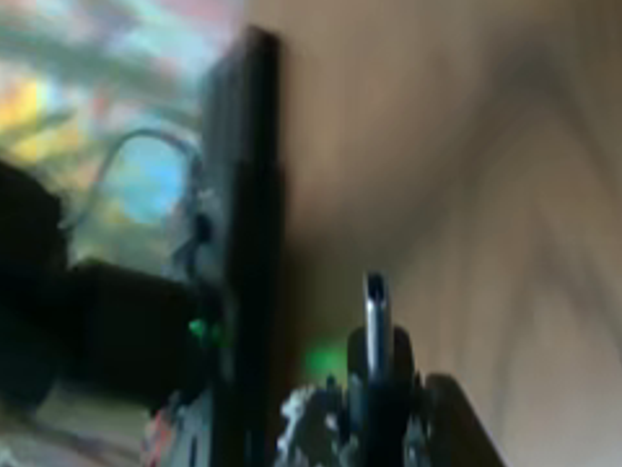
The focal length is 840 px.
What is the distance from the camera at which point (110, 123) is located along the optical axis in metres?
1.189

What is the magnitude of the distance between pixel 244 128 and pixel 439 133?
0.509 ft

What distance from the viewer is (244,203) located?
0.438 m

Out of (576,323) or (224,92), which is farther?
(224,92)

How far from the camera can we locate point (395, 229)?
351 mm

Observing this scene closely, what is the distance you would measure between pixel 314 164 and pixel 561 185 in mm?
174

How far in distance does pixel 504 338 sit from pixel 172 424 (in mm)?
177

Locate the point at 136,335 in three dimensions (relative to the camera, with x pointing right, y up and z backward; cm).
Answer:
(-7.5, -4.3, -37.5)

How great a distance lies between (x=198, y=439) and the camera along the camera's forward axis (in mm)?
379

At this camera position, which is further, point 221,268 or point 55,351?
point 221,268

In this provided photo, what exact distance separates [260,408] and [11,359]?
109 millimetres

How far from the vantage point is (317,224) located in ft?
1.346

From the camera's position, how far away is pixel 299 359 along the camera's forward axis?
38.6cm

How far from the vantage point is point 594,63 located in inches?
10.90

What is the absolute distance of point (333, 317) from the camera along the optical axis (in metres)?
0.371

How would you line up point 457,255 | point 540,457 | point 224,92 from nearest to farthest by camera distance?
point 540,457, point 457,255, point 224,92

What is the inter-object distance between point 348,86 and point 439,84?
78 millimetres

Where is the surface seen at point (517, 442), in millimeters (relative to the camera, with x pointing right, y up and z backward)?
(63, -63, -261)

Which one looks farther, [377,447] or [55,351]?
[55,351]

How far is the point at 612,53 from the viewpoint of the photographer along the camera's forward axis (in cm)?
27.1

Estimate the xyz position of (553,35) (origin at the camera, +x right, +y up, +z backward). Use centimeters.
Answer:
(8.9, 7.3, -30.0)

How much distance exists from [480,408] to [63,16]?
2.885 feet

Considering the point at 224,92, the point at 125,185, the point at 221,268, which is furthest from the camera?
the point at 125,185
